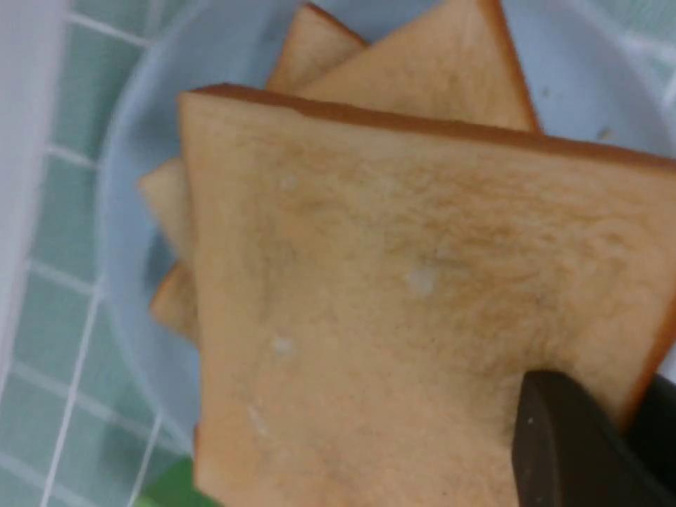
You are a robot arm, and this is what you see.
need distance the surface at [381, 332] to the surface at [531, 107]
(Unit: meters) Approximately 0.08 meters.
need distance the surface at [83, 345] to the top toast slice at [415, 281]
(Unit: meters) Approximately 0.20 meters.
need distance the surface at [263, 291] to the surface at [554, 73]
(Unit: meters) Approximately 0.11 meters.
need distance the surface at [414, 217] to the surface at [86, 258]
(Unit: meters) Approximately 0.19 meters.
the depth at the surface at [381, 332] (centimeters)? Maybe 12 centimeters.
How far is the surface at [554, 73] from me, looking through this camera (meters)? Approximately 0.18 meters.
